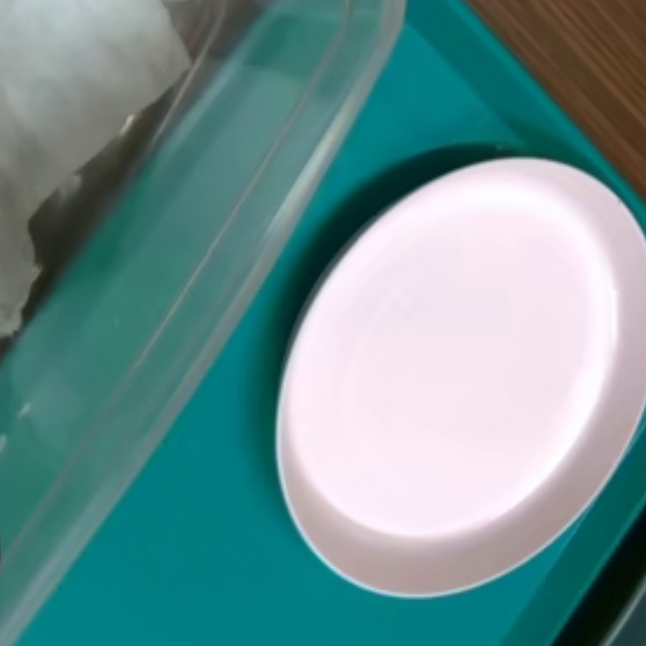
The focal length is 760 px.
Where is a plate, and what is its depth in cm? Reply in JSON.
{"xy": [469, 378], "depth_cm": 32.2}
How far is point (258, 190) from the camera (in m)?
0.16
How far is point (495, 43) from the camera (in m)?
0.28
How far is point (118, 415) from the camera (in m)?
0.16
